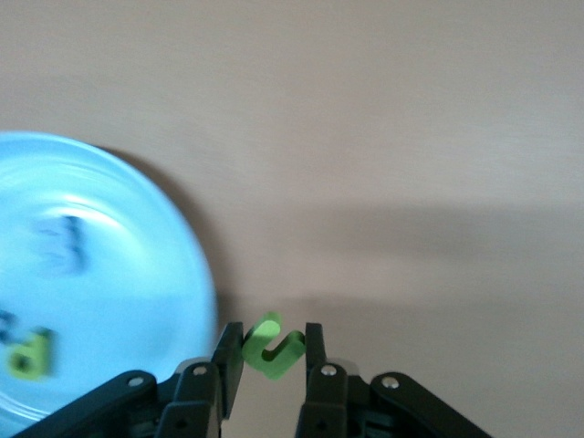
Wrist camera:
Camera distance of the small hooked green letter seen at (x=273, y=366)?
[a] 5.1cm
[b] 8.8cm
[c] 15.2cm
c
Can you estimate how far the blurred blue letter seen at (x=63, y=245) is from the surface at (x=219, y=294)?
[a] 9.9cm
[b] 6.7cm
a
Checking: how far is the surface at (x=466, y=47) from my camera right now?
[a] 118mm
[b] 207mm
b
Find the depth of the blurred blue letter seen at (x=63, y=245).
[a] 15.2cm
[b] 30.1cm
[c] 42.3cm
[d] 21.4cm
d
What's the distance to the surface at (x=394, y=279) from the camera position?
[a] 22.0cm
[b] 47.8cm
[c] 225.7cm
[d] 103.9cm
a
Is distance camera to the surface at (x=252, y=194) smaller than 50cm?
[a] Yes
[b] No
a
